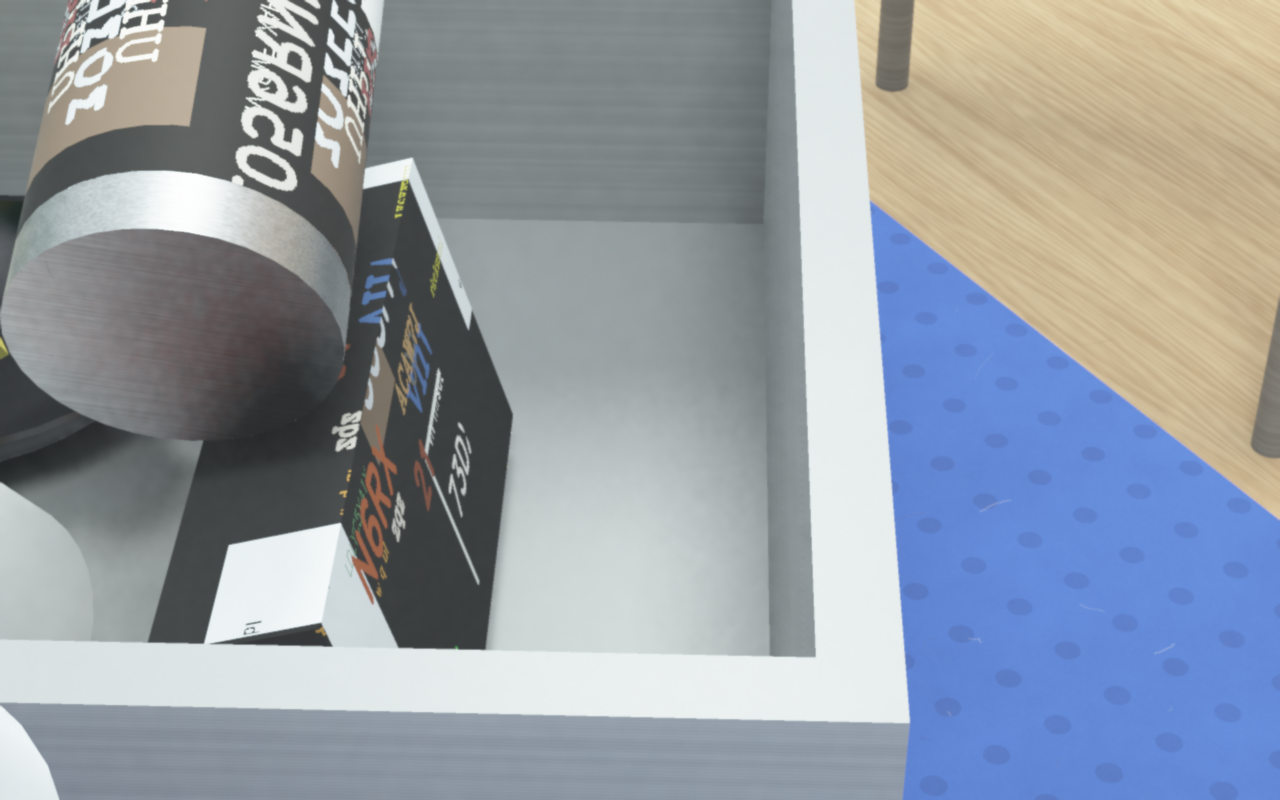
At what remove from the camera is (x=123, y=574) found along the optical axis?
2.121 feet

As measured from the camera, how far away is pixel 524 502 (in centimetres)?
67.0

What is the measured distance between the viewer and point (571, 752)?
37.6 cm

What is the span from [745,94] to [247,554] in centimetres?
28.6

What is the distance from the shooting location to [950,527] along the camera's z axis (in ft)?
2.19

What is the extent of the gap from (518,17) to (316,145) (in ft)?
0.78

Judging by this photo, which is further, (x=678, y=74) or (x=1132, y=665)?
(x=678, y=74)

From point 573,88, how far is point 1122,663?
25.0 cm

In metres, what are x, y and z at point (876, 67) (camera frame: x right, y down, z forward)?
(0.199, -0.280, 2.067)

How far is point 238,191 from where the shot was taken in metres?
0.49

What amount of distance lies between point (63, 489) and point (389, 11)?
0.17 meters

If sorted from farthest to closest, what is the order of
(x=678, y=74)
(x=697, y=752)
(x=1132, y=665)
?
(x=678, y=74) → (x=1132, y=665) → (x=697, y=752)

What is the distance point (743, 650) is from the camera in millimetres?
624

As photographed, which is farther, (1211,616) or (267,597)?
(1211,616)

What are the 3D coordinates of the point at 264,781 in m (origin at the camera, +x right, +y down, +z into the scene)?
(-0.059, 0.059, 0.382)

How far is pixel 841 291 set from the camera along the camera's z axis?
1.507 ft

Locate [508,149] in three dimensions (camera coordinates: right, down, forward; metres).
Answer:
(-0.041, -0.078, 0.764)

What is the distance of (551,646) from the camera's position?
62.5cm

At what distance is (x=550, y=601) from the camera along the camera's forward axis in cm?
63.8

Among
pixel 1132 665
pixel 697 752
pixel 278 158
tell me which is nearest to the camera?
pixel 697 752

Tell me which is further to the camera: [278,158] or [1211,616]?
[1211,616]

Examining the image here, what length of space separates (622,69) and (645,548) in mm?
167

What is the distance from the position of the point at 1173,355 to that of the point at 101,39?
1.35m
